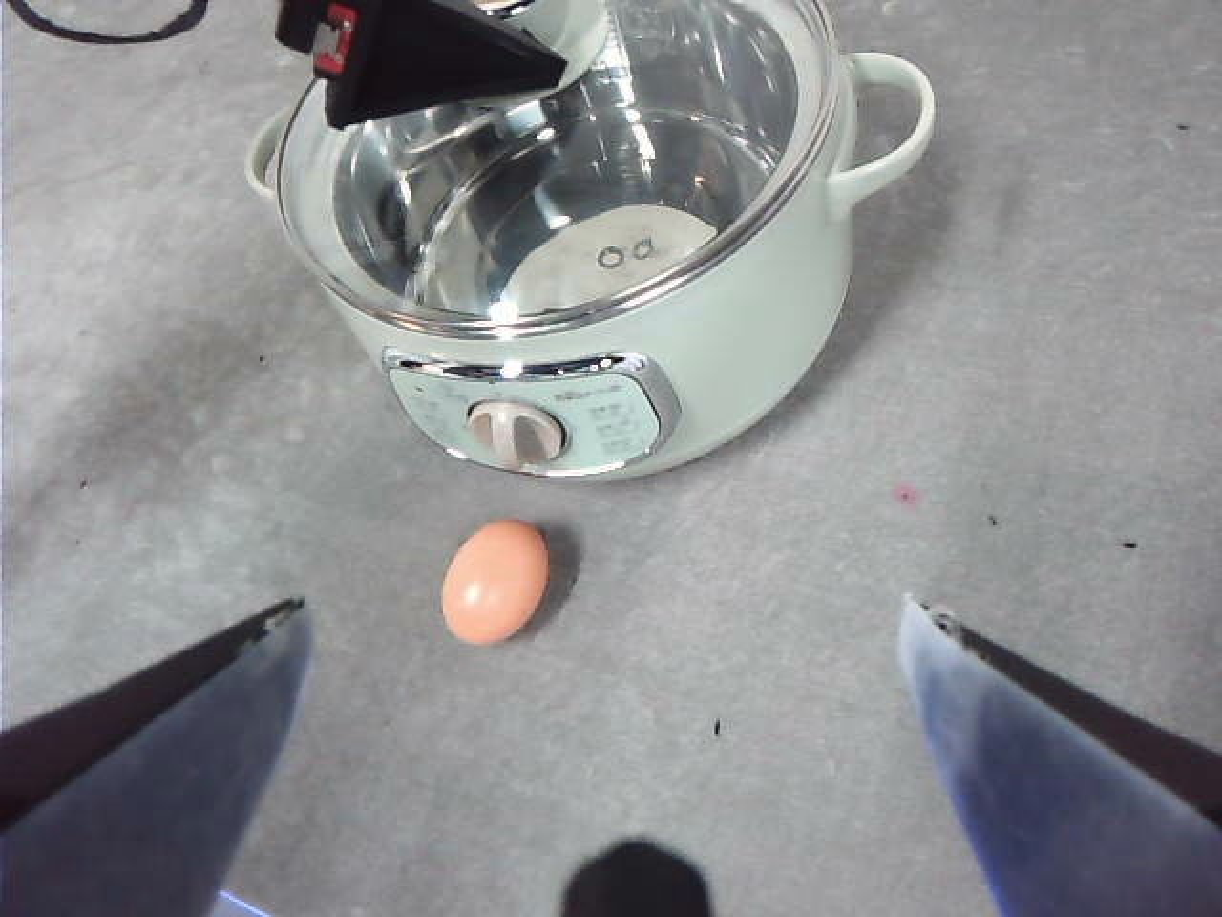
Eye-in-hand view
Prompt: Depth reading at the pot?
Response: The depth is 36.4 cm.

Prompt: Tell me how wide the egg is.
Response: Just about 4.6 cm.

